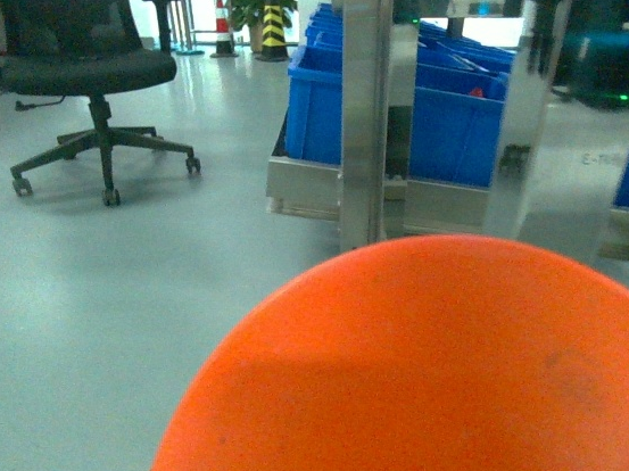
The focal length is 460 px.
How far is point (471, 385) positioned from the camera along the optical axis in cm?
6.4

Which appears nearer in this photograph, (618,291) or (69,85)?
(618,291)

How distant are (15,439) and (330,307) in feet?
2.989

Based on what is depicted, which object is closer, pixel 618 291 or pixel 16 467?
pixel 618 291

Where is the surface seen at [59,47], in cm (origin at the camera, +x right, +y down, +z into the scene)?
(-90.4, -67.0, 168.6)

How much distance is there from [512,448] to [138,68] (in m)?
1.611

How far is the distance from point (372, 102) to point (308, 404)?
684 millimetres

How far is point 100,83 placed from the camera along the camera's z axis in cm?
142.5

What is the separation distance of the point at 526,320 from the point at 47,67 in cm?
165.2

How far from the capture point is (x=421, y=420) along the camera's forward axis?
62mm

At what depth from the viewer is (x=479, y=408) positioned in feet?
0.202

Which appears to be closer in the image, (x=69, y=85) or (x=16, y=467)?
(x=16, y=467)

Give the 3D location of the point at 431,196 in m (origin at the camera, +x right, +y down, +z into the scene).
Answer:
(0.216, -0.072, 0.837)

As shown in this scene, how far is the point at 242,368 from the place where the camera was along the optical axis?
0.071 metres

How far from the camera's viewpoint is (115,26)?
69.06 inches

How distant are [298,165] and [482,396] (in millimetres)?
764

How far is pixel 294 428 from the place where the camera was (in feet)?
0.208

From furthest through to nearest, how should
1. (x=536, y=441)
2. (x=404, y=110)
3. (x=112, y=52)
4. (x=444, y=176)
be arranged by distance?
(x=112, y=52), (x=444, y=176), (x=404, y=110), (x=536, y=441)

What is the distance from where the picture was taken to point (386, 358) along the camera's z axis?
6.7 cm

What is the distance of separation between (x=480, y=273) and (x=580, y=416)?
2.6 cm

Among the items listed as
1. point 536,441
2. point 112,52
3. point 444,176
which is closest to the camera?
point 536,441

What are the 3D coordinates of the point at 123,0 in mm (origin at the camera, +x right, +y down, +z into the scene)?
(-702, -867, 1746)

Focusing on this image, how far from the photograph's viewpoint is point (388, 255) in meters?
0.079
